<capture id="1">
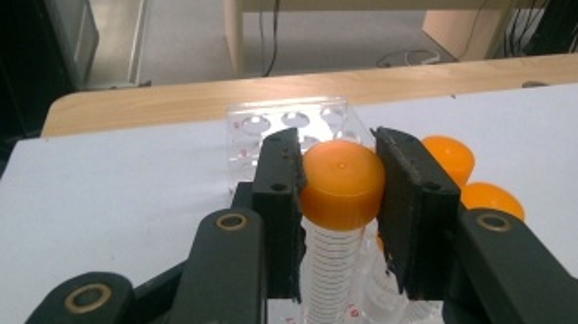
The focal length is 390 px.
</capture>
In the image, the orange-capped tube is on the right.
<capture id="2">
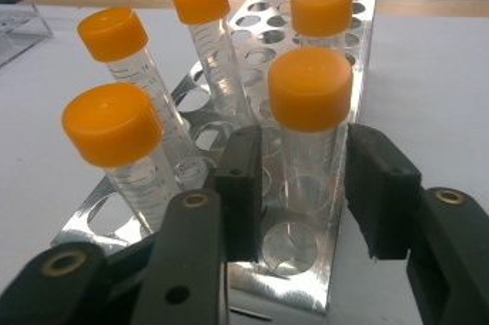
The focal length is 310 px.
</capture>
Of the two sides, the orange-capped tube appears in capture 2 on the left.
